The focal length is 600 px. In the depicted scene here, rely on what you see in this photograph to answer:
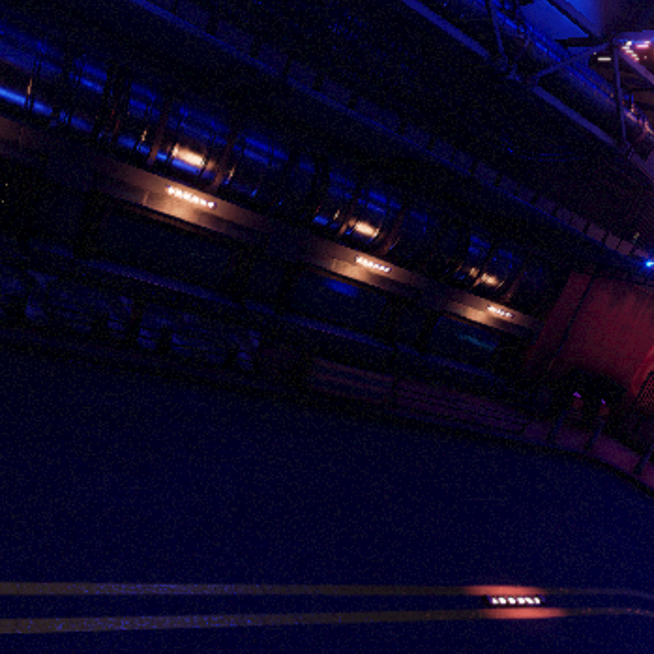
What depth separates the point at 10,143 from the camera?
43.9ft

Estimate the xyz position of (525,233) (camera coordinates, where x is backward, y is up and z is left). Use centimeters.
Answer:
(-1637, 250, -550)

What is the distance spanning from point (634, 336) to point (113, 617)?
21.7 meters

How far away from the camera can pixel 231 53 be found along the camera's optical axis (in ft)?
33.2

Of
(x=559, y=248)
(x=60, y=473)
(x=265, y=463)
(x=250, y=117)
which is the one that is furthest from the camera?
(x=559, y=248)

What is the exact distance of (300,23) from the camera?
51.8 ft

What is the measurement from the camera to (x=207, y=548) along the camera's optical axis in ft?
23.2

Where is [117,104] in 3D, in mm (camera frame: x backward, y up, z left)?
(-13956, 4640, 4379)

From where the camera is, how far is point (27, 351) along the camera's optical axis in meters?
10.8

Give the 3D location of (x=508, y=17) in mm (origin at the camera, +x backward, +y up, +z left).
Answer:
(-15082, 7364, -4473)

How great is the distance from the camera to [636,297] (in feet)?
70.4

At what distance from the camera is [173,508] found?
7644 millimetres

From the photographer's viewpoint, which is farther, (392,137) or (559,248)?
(559,248)

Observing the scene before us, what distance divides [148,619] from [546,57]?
1552 centimetres

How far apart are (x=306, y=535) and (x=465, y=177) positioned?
312 inches

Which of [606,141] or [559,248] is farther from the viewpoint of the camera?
[559,248]

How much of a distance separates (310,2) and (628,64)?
8677 millimetres

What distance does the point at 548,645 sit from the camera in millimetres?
7389

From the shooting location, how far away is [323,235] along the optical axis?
17504 millimetres

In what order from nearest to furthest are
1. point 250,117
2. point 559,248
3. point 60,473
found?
point 60,473, point 250,117, point 559,248

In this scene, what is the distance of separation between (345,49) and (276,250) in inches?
211

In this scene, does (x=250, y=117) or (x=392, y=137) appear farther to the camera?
(x=250, y=117)

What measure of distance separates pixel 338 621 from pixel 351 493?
3.34 metres
